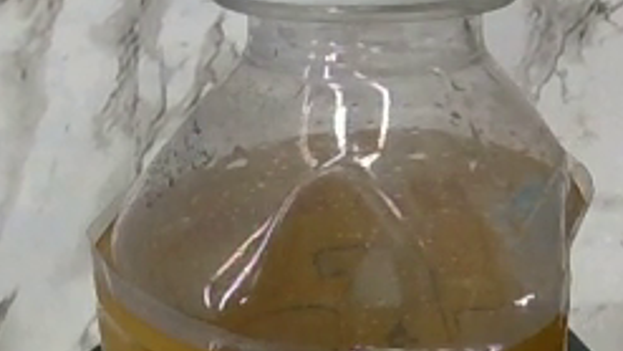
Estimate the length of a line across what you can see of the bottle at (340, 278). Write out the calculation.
Actual size ~ 5.0 cm
Opposite edges: (95, 262), (568, 294)
Size in the image = sqrt((568 - 95)**2 + (294 - 262)**2) = 474 px
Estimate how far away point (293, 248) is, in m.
0.094
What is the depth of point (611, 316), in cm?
34.2
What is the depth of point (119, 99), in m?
0.450
